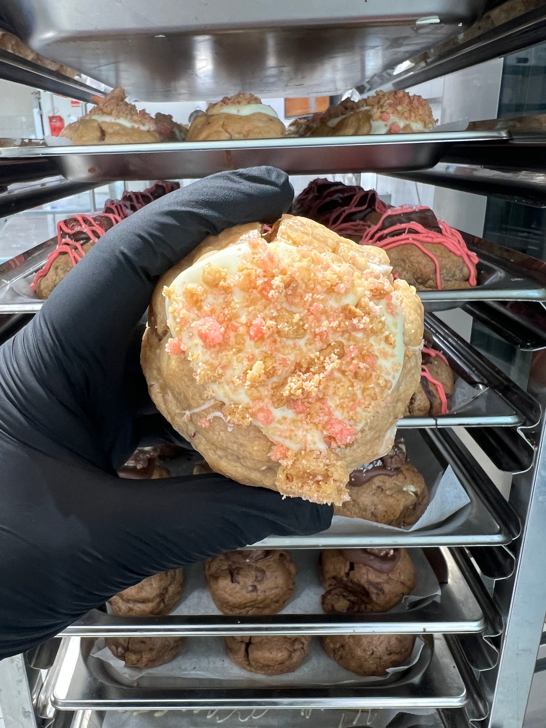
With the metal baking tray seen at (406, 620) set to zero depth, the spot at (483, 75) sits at 7.7 in.
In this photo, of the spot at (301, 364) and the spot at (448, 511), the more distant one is the spot at (448, 511).
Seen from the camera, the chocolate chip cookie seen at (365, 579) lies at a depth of 28.7 in.
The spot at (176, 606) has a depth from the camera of 30.0 in.
